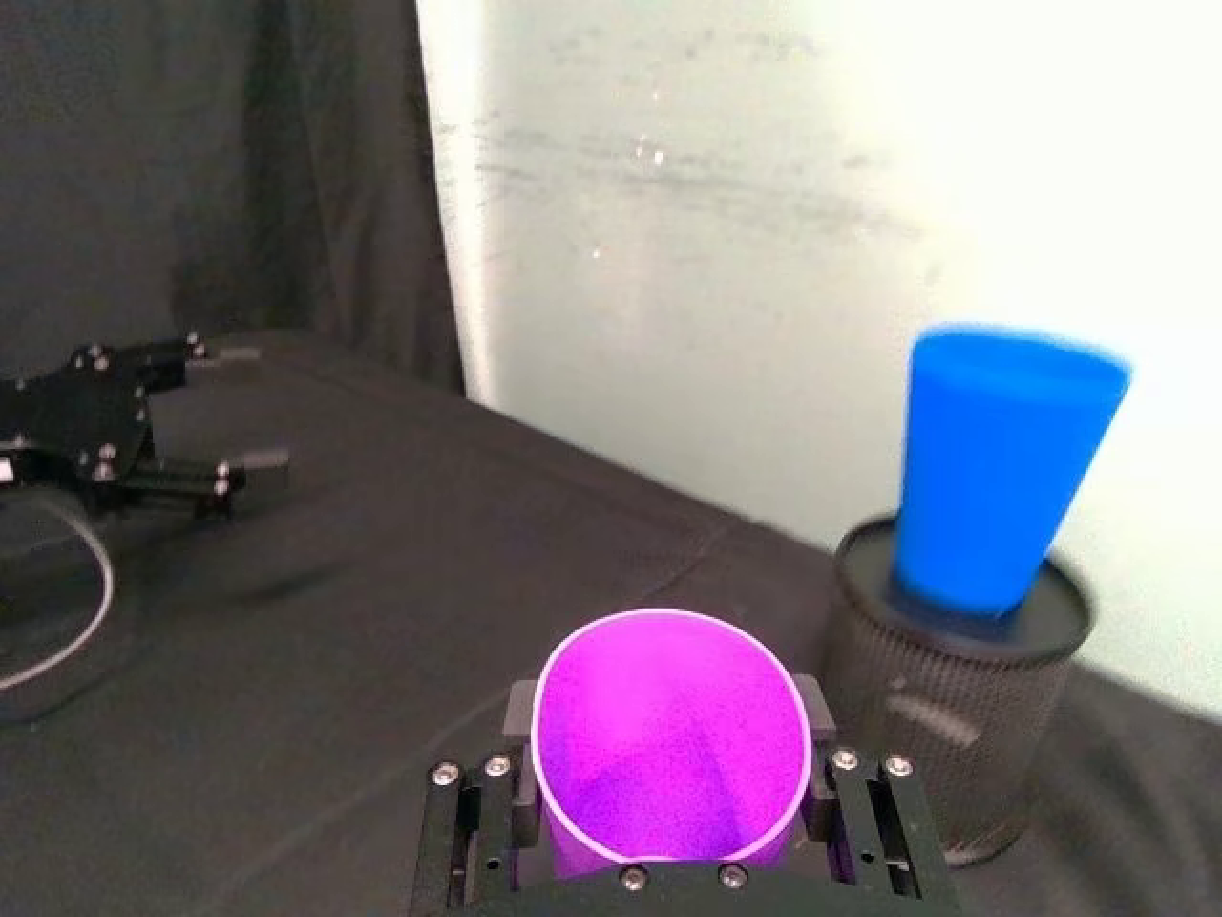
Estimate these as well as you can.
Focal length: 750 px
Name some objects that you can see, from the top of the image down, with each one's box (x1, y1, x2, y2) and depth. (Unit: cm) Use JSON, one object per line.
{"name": "blue cup", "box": [895, 327, 1130, 617], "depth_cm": 21.4}
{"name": "black mesh container", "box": [819, 518, 1092, 865], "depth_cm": 23.5}

